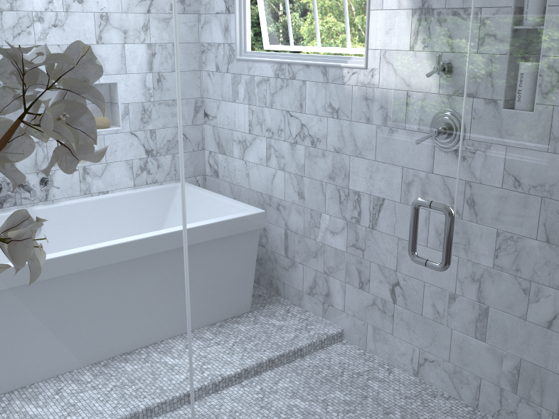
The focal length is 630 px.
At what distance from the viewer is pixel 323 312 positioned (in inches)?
162

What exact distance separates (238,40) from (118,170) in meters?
1.43

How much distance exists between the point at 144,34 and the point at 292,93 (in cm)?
141

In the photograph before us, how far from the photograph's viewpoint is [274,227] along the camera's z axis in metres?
4.54

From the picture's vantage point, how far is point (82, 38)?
506 centimetres

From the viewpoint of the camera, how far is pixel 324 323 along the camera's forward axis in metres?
4.06

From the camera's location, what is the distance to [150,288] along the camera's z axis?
4003 millimetres

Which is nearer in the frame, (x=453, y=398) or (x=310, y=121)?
(x=453, y=398)

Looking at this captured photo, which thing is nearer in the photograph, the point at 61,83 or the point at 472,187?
the point at 61,83

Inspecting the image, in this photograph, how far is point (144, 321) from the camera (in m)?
3.93

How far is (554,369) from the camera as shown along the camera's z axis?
422 centimetres

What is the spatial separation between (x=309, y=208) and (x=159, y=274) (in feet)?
3.70

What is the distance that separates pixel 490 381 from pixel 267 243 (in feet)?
5.75

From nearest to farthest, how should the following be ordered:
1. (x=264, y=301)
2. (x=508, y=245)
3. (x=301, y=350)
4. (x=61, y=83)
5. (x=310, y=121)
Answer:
(x=61, y=83)
(x=301, y=350)
(x=508, y=245)
(x=264, y=301)
(x=310, y=121)

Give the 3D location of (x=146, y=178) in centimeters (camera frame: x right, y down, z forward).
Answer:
(-104, -24, 495)

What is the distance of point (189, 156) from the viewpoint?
16.8 feet

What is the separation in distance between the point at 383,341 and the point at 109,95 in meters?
2.93

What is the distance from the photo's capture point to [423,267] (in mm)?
3951

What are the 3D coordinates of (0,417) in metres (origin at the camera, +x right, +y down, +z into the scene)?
(-1.56, 1.16, 3.52)

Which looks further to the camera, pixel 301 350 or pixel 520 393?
pixel 520 393

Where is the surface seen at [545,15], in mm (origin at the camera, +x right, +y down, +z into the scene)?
(1884, -1372, 4486)

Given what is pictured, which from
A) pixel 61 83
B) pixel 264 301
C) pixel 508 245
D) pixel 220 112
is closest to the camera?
pixel 61 83

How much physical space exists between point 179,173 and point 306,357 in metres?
1.97
